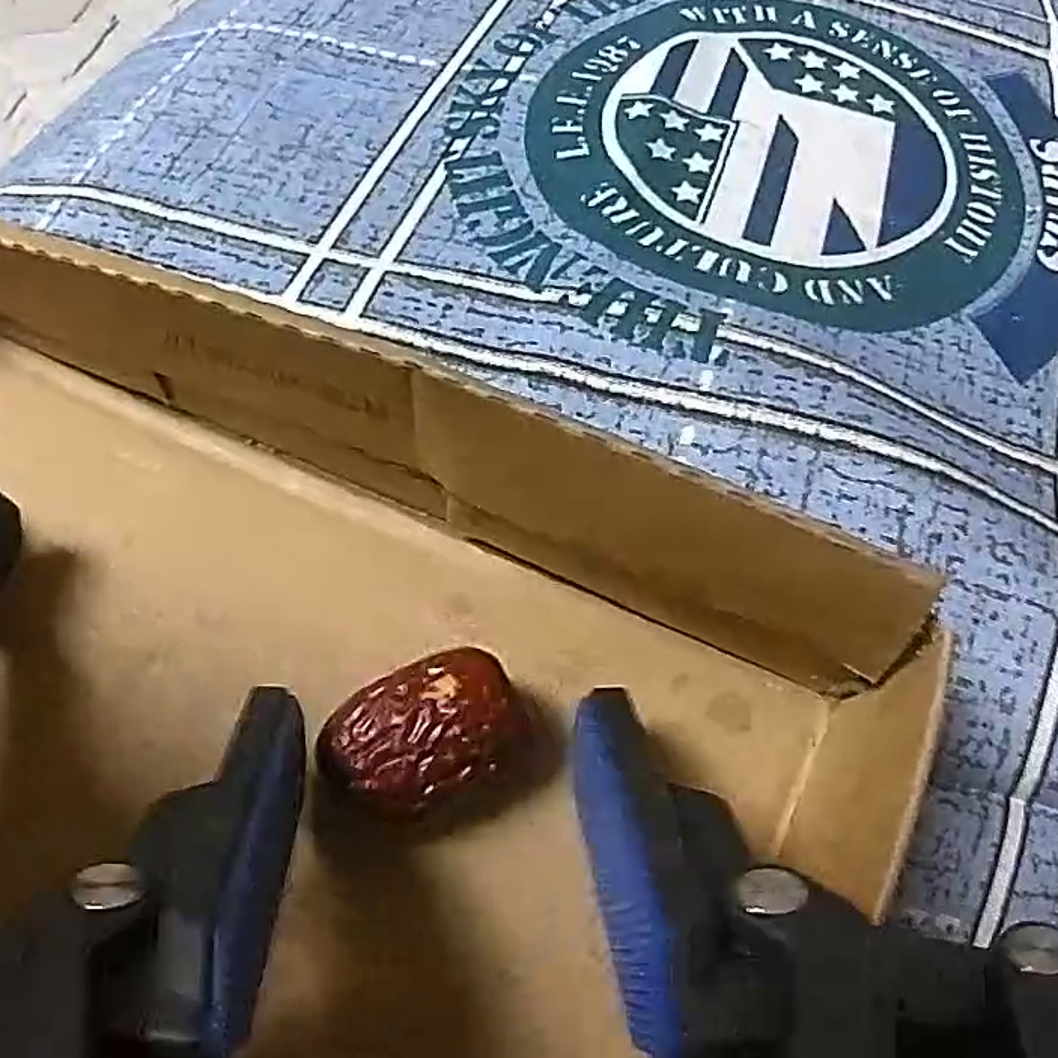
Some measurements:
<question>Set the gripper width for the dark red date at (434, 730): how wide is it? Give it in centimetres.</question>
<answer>1.8cm</answer>
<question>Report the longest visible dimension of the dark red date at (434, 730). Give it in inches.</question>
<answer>1.1in</answer>
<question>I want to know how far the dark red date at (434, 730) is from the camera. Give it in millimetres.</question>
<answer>115mm</answer>
